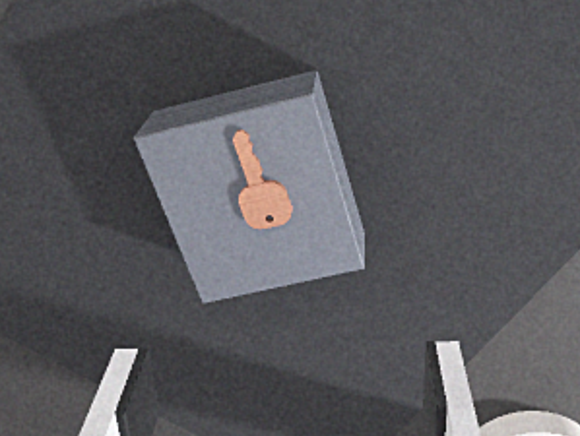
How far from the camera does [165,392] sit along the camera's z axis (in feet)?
1.52

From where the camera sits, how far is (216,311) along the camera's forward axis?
0.43 m

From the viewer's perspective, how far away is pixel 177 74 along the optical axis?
0.37 meters

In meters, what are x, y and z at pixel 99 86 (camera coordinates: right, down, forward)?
(-0.094, -0.066, 0.373)

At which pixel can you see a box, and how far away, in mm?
(216,181), 349 mm

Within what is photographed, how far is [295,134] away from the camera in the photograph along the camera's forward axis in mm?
334

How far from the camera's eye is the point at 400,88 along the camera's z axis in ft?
1.18

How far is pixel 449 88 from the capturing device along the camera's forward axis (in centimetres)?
35.7

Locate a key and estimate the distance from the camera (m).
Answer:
(258,190), 0.346 m

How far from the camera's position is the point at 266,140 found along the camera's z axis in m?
0.34

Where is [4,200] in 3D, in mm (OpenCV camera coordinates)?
(-152, -10, 409)

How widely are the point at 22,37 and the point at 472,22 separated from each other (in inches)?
8.56

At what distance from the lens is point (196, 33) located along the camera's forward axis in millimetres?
356

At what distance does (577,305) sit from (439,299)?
0.08 meters
